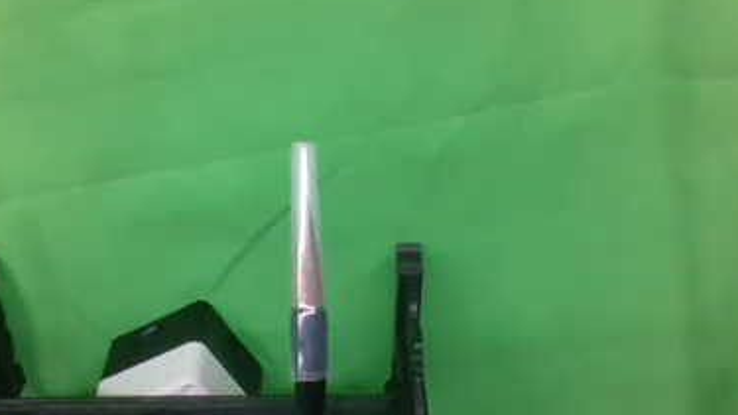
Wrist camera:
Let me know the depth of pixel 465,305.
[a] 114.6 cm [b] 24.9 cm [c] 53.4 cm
c
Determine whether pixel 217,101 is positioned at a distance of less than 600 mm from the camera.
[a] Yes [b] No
a
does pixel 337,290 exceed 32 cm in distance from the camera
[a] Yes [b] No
a
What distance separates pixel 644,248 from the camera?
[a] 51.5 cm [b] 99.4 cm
a
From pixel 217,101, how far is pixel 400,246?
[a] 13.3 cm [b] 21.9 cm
a
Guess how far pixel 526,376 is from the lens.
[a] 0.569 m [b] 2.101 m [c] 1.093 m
a
